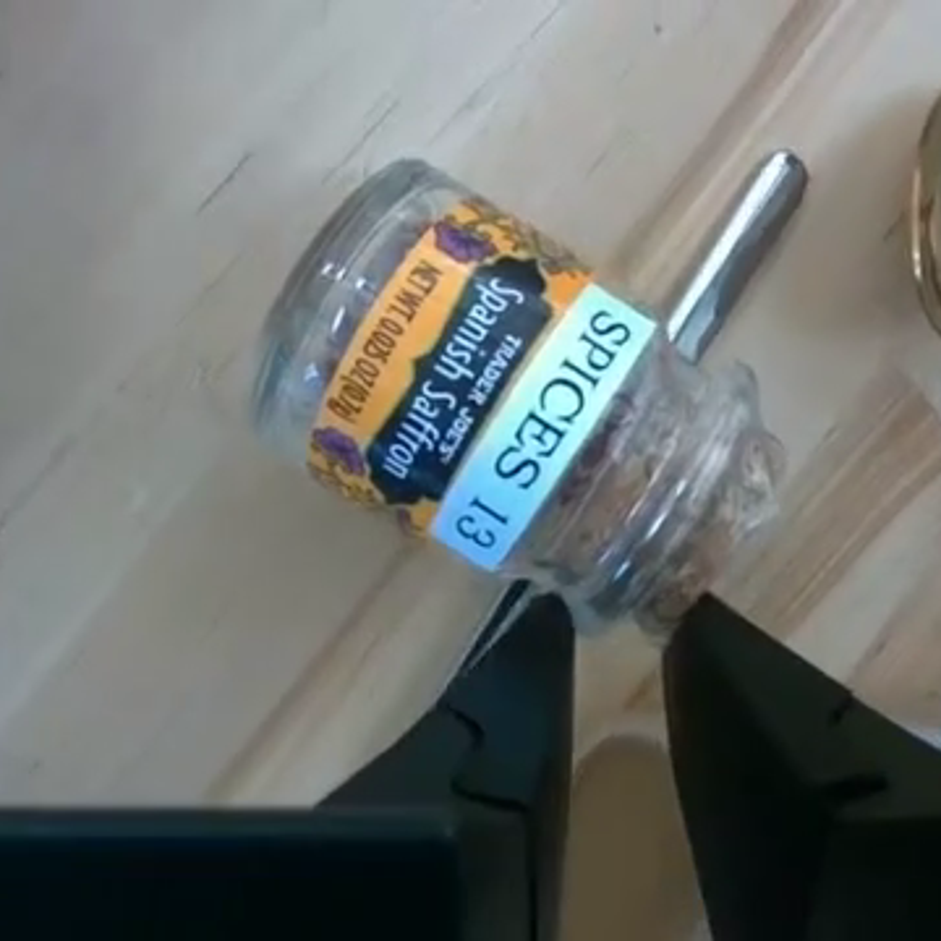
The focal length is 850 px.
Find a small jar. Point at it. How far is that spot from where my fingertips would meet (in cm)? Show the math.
Where the fingertips would meet: at (616, 626), depth: about 11.0 cm
Small jar: at (482, 396), depth: about 8.7 cm
Ahead = object depth - fingertip depth = 8.7 - 11.0 = -2.3 cm
Right of the fingertips: about -1.6 cm
Down from the fingertips: about -2.8 cm
Distance = sqrt(ahead^2 + right^2 + down^2) = sqrt((-2.3)^2 + (-1.6)^2 + (-2.8)^2) = 4.0 cm
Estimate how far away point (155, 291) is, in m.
0.115
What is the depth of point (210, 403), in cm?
12.1
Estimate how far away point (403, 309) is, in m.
0.088
